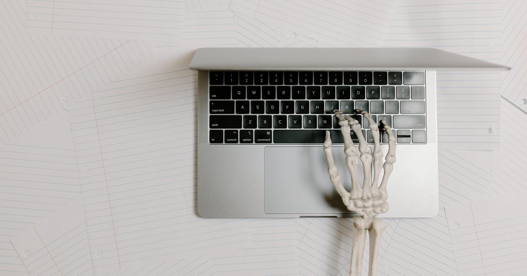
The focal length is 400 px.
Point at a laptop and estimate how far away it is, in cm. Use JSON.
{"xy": [295, 122], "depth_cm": 48.9}
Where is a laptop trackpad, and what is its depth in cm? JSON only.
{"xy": [304, 181], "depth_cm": 48.8}
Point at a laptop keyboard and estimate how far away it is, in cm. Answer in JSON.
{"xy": [313, 105], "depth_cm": 49.0}
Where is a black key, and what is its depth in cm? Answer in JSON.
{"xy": [225, 121], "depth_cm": 49.1}
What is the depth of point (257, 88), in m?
0.491
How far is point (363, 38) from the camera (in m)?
0.506
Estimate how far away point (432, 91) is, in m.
0.491
